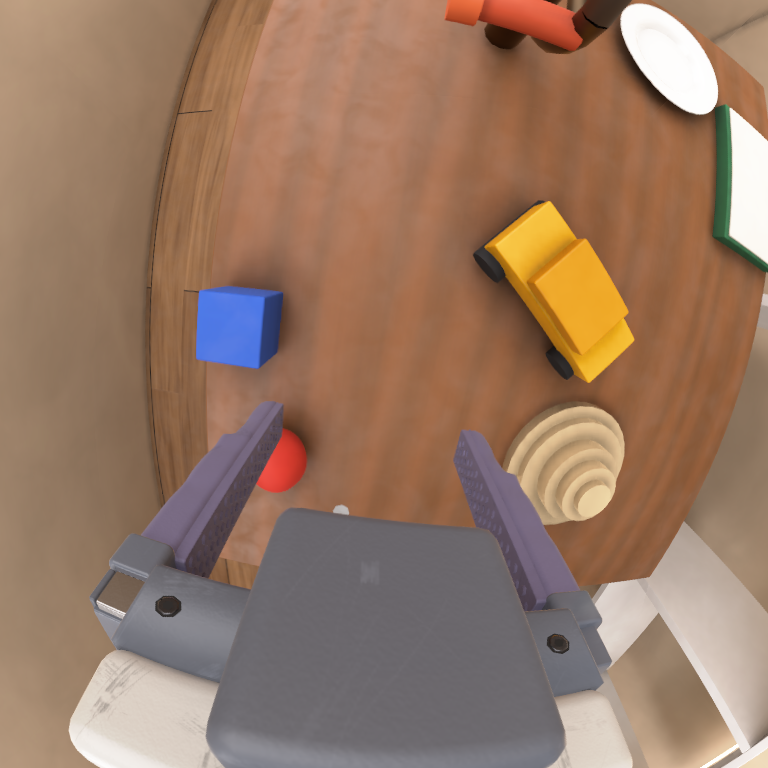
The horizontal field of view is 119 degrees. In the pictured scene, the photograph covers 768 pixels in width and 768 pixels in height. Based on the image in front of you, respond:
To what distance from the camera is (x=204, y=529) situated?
0.079 meters

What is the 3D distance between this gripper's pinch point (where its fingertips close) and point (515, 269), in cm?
16.9

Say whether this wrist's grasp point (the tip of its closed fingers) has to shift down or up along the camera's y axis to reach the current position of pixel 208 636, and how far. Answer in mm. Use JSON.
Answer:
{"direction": "down", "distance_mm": 16}

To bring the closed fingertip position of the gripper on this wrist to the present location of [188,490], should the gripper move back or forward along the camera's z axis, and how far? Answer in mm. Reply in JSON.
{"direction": "back", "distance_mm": 77}

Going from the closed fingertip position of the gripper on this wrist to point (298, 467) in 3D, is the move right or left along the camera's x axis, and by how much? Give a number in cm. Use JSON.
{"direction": "left", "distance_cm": 6.8}

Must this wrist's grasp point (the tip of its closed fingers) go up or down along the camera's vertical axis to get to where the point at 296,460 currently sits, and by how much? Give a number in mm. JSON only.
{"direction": "down", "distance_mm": 44}

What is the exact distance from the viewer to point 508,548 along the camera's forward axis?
0.309 feet

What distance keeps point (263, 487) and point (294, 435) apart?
2.16 inches

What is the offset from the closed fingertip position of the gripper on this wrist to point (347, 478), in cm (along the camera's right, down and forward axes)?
(-3.0, 7.2, 19.2)

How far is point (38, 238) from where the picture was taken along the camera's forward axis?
53.8 cm

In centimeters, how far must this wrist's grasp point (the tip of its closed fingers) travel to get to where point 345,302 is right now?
16.9

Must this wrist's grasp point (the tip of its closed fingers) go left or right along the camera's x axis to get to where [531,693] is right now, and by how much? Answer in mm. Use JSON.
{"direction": "right", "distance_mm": 20}

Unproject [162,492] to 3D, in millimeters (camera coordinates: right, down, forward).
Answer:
(-941, 461, 1331)

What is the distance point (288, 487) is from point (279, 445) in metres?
0.040

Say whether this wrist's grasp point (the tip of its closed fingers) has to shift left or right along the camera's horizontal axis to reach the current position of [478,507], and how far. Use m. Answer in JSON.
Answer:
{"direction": "right", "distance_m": 0.040}

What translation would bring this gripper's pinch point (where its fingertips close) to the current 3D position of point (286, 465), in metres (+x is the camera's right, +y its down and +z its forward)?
(-0.076, 0.046, 0.133)

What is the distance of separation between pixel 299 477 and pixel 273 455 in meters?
0.037

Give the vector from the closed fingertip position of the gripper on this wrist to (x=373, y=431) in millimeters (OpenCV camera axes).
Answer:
(-4, 22, 177)

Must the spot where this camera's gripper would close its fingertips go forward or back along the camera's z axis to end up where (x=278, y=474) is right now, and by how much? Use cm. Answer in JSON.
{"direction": "forward", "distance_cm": 12.8}

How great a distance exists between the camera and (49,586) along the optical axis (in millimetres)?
618
